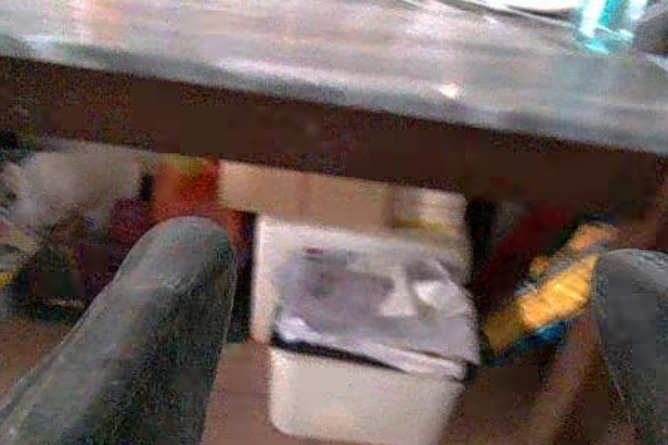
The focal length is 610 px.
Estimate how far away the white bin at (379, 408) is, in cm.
98.8
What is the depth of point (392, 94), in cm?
45.2
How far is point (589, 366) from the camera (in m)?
0.655
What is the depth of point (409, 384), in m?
0.927
